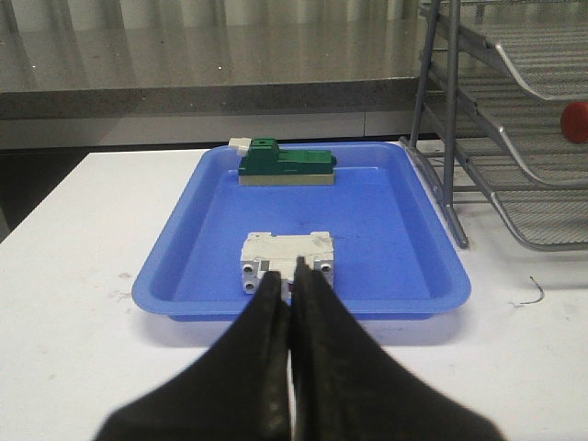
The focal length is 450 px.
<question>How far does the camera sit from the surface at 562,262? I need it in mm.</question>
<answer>411</answer>
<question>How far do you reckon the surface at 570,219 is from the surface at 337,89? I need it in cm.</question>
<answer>34.0</answer>
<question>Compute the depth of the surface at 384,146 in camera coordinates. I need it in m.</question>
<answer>0.592</answer>
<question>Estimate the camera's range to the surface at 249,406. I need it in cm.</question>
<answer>6.2</answer>
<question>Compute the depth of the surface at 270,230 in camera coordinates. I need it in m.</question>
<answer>0.473</answer>
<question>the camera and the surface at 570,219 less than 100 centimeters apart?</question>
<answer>yep</answer>
